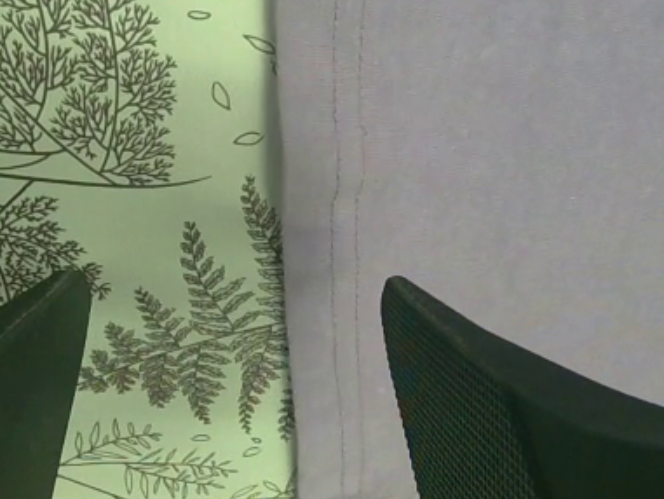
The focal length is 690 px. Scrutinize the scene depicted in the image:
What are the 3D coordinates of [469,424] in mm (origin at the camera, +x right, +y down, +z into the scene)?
(18, 24, 98)

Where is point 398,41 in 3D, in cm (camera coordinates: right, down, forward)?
(1.5, -4.7, 15.6)

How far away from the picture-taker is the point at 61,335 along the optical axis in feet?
0.413

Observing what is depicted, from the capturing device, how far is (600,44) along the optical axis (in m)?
0.175

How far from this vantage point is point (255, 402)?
0.629ft

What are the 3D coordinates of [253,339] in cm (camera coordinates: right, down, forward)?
(-2.1, 2.4, 18.1)

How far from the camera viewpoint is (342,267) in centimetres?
18.0

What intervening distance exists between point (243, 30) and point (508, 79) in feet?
0.222

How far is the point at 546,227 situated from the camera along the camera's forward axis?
197 millimetres

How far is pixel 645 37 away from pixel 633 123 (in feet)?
0.074

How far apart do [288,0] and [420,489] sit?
3.90 inches

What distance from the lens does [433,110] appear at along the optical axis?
16.8 centimetres

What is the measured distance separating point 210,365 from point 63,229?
2.16 inches

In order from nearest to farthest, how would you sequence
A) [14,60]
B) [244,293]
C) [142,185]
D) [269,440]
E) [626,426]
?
[626,426] → [14,60] → [142,185] → [244,293] → [269,440]

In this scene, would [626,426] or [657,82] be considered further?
[657,82]

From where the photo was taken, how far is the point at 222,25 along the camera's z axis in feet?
0.463

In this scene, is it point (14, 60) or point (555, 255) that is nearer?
point (14, 60)

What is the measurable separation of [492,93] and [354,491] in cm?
12.7

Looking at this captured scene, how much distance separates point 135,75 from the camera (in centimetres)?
13.9

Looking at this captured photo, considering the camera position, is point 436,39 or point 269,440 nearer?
point 436,39

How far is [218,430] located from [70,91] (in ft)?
0.337

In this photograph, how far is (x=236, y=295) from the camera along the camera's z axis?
17.3cm

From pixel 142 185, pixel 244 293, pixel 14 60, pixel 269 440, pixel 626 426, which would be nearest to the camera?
pixel 626 426
